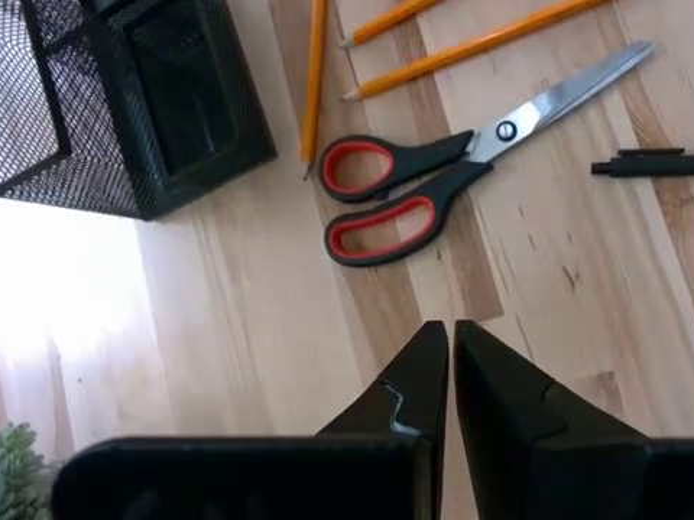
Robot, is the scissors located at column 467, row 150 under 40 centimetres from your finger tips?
Yep.

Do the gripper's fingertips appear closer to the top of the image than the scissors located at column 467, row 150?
Nope.

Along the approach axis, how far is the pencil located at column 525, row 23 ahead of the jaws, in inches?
About 6.8 inches.

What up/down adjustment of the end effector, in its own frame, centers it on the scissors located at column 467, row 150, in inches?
Up: 1.1 inches.

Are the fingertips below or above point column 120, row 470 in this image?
Above.

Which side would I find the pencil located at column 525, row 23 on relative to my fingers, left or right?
Right.

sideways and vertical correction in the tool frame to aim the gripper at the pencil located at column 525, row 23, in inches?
Right: 1.8 inches / up: 3.5 inches.

